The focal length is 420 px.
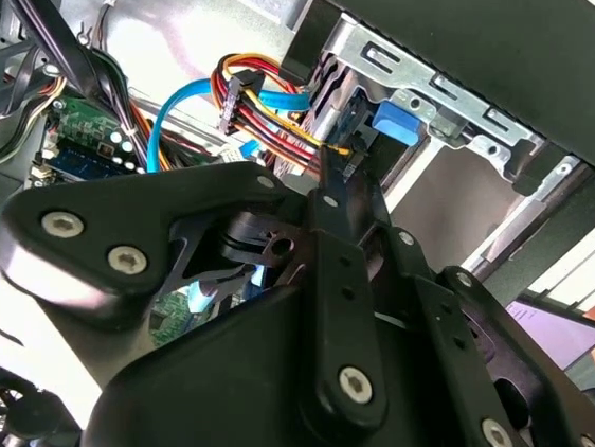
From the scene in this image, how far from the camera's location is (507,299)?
0.173 meters

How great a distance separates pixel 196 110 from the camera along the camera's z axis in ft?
1.021

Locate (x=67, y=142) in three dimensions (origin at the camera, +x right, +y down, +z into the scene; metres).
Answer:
(-0.170, -0.060, 0.311)

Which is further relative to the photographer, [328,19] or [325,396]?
[328,19]

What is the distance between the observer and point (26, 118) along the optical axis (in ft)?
0.974

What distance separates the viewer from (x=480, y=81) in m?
0.124

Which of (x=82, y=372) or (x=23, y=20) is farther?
(x=23, y=20)

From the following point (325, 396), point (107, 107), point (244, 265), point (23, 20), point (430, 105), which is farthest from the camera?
point (107, 107)

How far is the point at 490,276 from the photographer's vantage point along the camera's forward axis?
0.167 meters

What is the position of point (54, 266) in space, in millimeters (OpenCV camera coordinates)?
(-38, 7, 66)

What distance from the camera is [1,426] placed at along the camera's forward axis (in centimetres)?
33.6

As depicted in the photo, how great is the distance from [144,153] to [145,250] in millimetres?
197

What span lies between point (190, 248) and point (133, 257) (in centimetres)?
2.5

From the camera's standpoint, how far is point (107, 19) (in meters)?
0.277

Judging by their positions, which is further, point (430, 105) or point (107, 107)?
point (107, 107)

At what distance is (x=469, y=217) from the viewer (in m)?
0.209

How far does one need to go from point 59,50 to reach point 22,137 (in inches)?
6.81

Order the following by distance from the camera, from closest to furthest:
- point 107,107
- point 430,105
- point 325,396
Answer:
1. point 325,396
2. point 430,105
3. point 107,107

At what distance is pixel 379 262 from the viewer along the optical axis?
0.120 metres

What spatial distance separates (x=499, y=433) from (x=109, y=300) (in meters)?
0.066

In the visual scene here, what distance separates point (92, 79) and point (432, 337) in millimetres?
188

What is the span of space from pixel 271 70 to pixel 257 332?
12.8cm

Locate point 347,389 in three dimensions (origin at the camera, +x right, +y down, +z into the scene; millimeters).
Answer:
(8, 25, 64)
